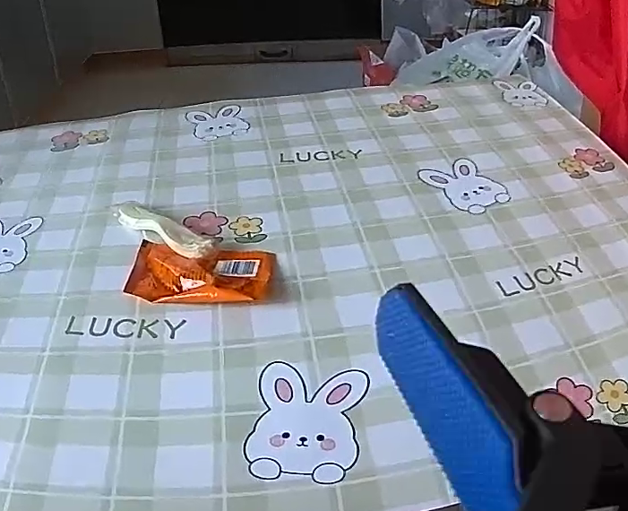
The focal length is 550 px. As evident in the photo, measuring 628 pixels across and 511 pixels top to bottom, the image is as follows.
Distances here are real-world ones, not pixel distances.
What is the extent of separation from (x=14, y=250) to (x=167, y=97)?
5.151ft

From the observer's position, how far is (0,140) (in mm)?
657

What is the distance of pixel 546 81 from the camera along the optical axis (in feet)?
4.23

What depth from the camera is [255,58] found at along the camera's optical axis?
2.16 m

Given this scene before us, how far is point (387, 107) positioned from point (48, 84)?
149.2cm

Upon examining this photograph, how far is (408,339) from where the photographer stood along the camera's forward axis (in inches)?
4.46

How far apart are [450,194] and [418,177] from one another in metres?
0.04

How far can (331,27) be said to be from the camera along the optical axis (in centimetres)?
210.0

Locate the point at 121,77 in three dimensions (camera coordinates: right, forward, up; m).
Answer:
(-0.773, 2.057, 0.720)

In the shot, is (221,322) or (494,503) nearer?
(494,503)

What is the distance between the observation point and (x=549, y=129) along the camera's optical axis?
0.66 m

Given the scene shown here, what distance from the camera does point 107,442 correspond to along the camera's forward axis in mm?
328

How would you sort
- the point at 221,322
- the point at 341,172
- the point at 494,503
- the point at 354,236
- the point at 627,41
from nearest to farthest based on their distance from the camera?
1. the point at 494,503
2. the point at 221,322
3. the point at 354,236
4. the point at 341,172
5. the point at 627,41

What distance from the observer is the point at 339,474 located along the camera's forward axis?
323 millimetres

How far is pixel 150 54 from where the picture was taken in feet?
7.02

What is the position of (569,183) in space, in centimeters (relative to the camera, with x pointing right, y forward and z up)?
(28.7, 56.3, 6.2)

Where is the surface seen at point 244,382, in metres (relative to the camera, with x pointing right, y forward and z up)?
(-0.045, 0.376, -0.088)

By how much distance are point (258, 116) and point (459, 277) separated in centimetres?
36.6

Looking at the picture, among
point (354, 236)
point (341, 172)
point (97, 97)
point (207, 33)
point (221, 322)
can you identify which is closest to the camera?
point (221, 322)

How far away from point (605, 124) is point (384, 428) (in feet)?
2.29

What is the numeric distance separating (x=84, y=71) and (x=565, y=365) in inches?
87.90

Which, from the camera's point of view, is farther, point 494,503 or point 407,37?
point 407,37

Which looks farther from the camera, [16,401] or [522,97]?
[522,97]
